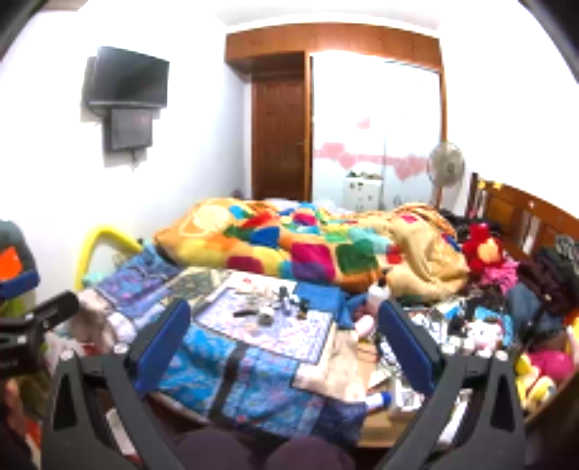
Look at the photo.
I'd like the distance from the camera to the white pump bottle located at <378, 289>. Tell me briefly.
About 60.5 cm.
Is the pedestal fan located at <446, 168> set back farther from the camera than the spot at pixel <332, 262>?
yes
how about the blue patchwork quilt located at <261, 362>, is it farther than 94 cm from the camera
no
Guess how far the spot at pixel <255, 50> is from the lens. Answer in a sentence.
The depth is 187.4 cm.
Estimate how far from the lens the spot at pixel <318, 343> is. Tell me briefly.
About 45.9 cm.
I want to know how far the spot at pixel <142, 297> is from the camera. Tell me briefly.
56.7 cm.
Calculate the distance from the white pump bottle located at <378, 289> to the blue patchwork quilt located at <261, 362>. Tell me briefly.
Best guess: 39.5 cm.
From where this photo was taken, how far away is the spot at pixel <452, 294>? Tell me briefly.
Close to 66.1 cm.
